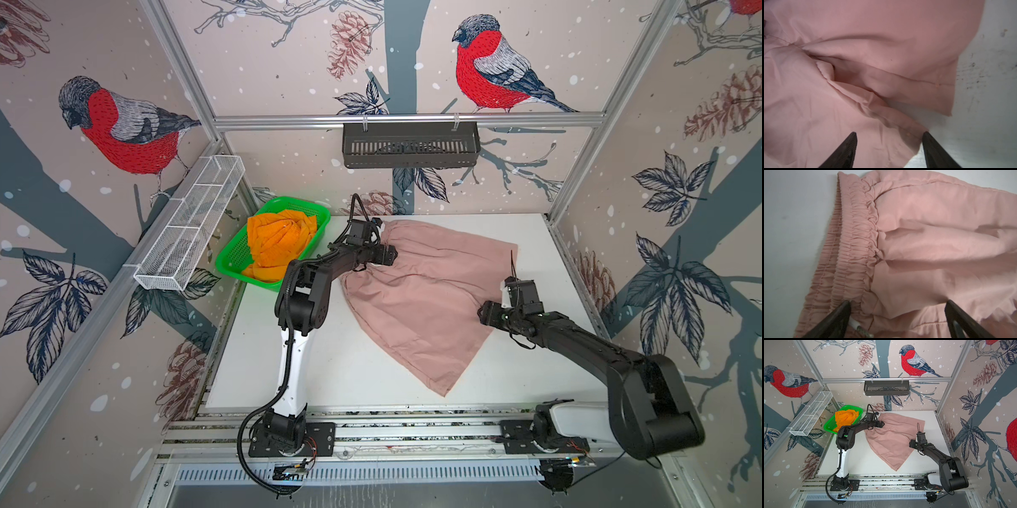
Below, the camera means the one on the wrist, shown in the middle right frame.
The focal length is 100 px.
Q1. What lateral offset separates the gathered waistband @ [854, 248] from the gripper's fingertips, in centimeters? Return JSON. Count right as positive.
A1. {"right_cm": -4.6}

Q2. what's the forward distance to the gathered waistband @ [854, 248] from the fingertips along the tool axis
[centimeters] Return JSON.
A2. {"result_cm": 3.7}

